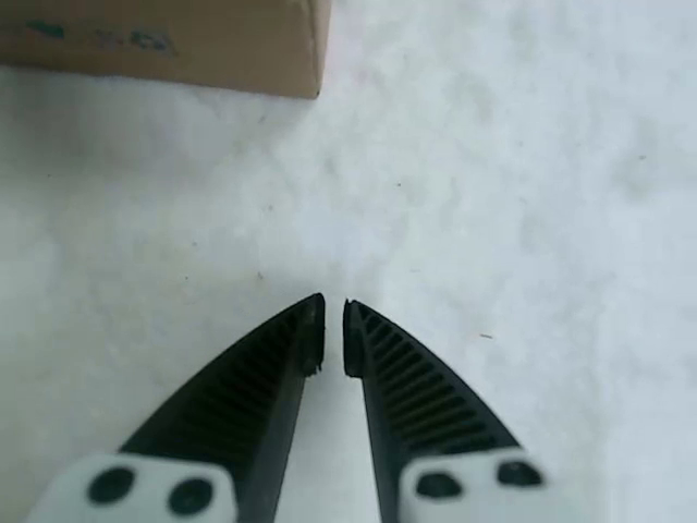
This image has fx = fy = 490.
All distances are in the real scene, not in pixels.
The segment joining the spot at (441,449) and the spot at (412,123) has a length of 87 mm.
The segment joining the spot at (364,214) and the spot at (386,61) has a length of 42 mm.
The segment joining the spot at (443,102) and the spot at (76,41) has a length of 92 mm.
